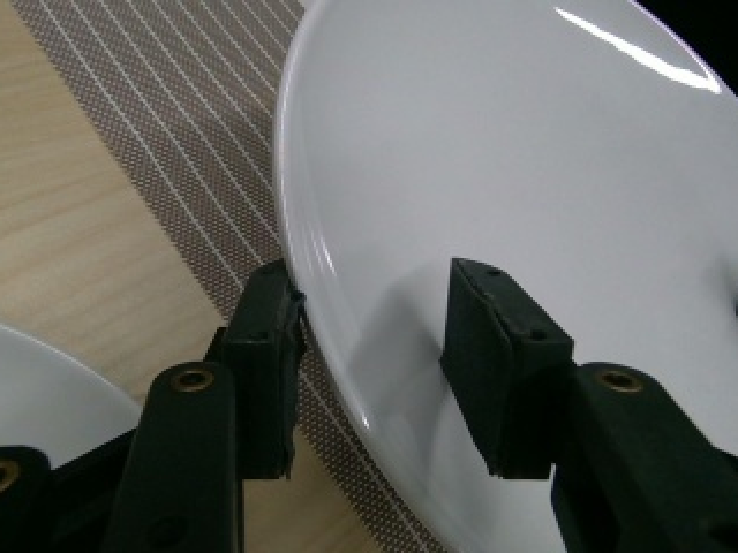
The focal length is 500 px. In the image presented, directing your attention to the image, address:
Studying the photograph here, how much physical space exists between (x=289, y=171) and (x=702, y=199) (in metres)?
0.159

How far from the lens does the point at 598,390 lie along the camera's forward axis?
6.6cm

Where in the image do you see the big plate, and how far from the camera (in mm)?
(538, 148), 152 mm

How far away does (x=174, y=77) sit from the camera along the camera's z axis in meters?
0.222

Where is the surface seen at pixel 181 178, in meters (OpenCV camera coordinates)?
(-0.076, -0.039, 0.196)

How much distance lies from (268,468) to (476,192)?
0.283ft

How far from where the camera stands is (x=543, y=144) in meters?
0.155

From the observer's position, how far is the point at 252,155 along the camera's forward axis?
219 mm

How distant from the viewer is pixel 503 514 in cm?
8.9

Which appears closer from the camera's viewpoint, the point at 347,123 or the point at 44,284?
the point at 347,123

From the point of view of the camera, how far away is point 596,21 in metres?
0.181

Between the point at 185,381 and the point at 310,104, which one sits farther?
the point at 310,104

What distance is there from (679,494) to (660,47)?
0.624 feet

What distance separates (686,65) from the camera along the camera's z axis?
192 millimetres

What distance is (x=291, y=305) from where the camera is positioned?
0.087 meters

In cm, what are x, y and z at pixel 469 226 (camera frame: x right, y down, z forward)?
(2.4, -1.2, 12.4)

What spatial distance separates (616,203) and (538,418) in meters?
0.115

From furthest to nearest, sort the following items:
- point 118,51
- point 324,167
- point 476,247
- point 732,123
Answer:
point 118,51, point 732,123, point 476,247, point 324,167
